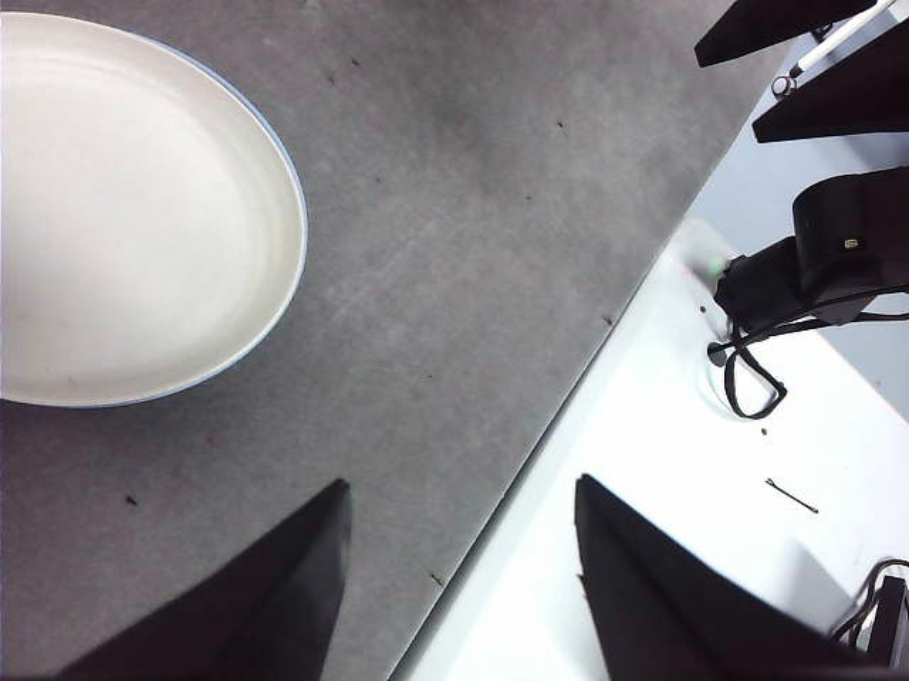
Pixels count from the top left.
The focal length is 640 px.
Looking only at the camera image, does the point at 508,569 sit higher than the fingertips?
No.
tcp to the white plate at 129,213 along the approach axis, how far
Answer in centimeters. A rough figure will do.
22 centimeters.
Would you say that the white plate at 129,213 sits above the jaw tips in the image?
Yes.
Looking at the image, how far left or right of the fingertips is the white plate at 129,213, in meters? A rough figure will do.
Left: 0.17 meters.
